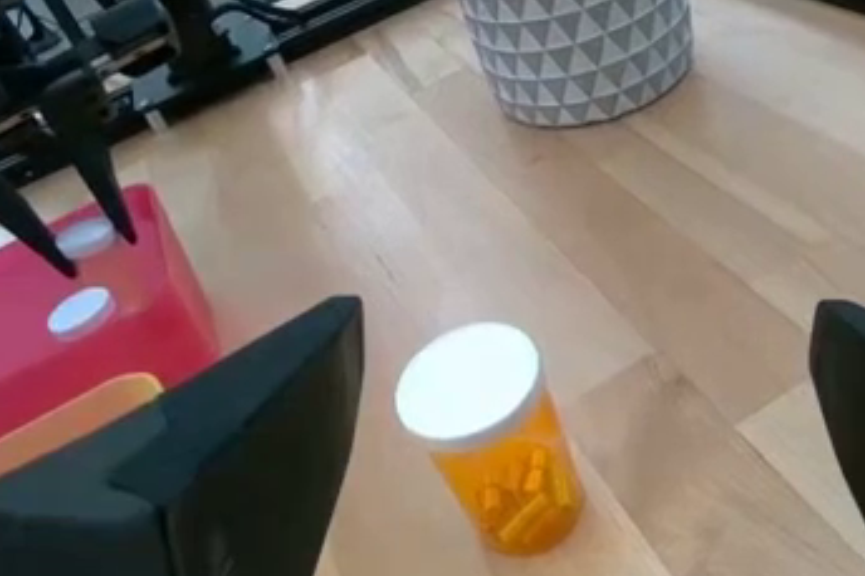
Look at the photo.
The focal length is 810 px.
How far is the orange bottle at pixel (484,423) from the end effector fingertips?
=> 0.127 meters
